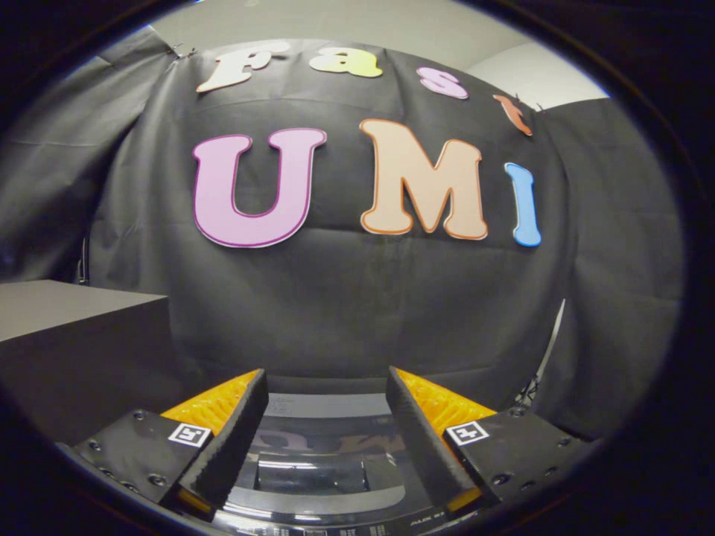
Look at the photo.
Prompt: Distance of the spot at pixel (465,278) from the lens (centimeters)? Roughly is fine.
Response: approximately 54 centimetres

Prompt: Distance of the spot at pixel (176,307) from the lens (centimeters)? Roughly is fine.
Response: approximately 41 centimetres

Prompt: Distance of the spot at pixel (204,386) from the lens (centimeters)? Roughly is fine.
Response: approximately 43 centimetres

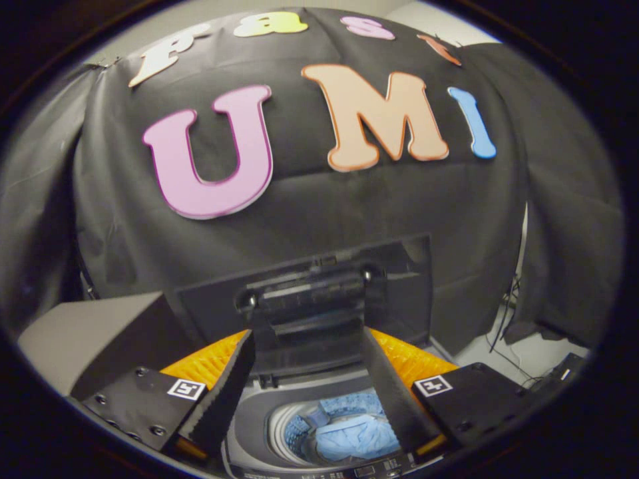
Prompt: Distance of the spot at pixel (487,201) from the lens (centimeters)? Roughly is fine.
Response: approximately 56 centimetres

Prompt: Distance of the spot at pixel (210,197) from the lens (centimeters)? Roughly is fine.
Response: approximately 42 centimetres

Prompt: Distance of the spot at pixel (390,209) from the lens (centimeters)? Roughly is fine.
Response: approximately 51 centimetres

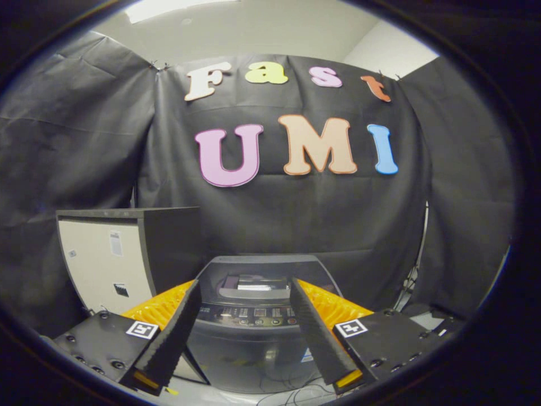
Prompt: Distance of the cabinet seen at (107,265) from the lens (centimeters)? Roughly is fine.
Response: approximately 28 centimetres

Prompt: Distance of the lid seen at (261,265) from the lens (centimeters)? Roughly is fine.
Response: approximately 57 centimetres

Prompt: Distance of the spot at pixel (359,212) from the lens (centimeters)? Roughly is fine.
Response: approximately 76 centimetres

